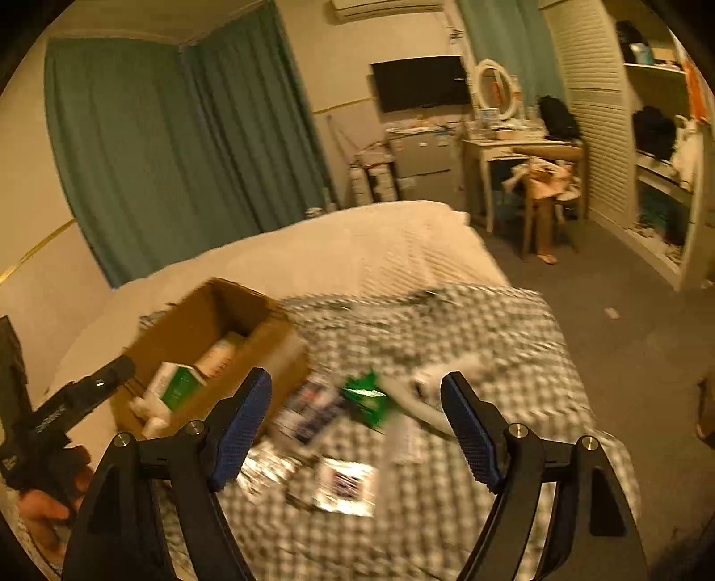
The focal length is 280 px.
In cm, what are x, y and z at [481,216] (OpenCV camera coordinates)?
(101.9, -67.5, 202.2)

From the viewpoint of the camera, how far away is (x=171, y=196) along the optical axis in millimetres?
1605

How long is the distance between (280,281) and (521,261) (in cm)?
155.7

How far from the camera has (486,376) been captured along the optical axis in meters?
0.32

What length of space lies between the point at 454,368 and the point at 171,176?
2.26m

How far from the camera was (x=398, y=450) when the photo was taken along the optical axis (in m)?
0.29

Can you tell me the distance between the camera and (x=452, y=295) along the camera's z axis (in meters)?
0.42

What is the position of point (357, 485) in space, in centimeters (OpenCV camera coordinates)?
(0.0, 21.9, 27.2)

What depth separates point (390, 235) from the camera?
0.58 m

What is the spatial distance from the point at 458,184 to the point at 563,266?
3.234ft

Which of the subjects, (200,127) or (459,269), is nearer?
(459,269)

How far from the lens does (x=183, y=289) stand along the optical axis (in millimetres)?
700

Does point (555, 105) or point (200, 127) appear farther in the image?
point (200, 127)

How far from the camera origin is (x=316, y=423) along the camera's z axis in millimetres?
330

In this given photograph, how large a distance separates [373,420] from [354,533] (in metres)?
0.15

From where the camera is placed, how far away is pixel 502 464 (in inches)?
2.51

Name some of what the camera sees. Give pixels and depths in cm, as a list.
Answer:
- checked cloth (492, 340): 35.7 cm
- bed (358, 250): 59.5 cm
- white packet (344, 487): 27.1 cm

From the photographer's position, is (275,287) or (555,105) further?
(555,105)
